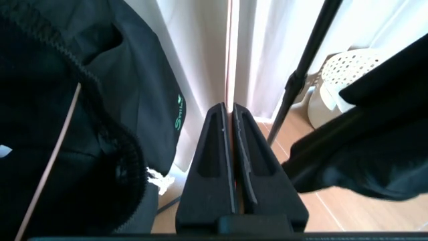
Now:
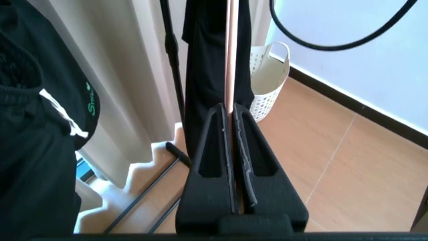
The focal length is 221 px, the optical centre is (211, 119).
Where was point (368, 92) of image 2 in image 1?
out of view
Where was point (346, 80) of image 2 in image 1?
out of view
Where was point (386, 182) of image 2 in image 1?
out of view
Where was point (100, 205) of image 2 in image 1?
hidden
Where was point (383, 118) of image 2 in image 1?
out of view
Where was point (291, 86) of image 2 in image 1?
hidden
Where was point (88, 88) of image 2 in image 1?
[179, 101]
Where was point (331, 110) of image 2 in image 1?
out of view
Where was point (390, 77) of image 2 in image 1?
out of view
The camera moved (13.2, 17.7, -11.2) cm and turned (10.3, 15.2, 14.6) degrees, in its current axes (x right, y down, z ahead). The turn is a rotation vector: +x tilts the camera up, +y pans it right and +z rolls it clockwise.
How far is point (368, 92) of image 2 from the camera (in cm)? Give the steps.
In image 1: out of view, so can't triangulate
Depth by eye ≈ 135.9 cm
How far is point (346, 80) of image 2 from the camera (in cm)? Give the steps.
In image 1: out of view, so can't triangulate
Depth by eye ≈ 140.6 cm
